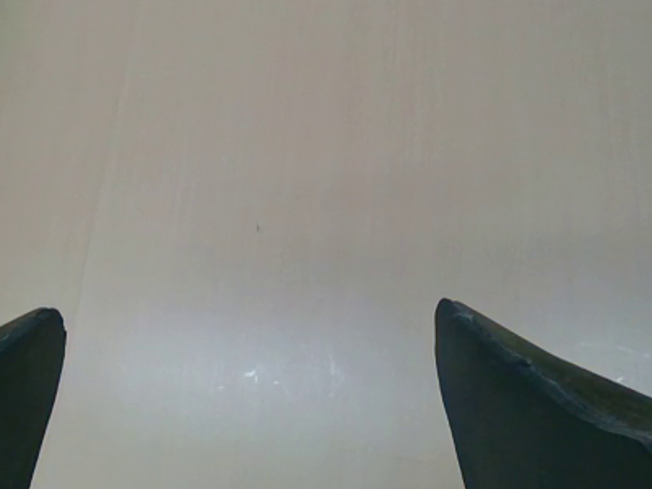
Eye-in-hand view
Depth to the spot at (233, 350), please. 40.5 cm
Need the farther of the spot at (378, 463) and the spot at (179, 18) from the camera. The spot at (179, 18)
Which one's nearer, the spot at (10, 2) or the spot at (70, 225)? The spot at (70, 225)
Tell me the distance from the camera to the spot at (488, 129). 40.3 cm
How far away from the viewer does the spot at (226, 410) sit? 39.4 cm
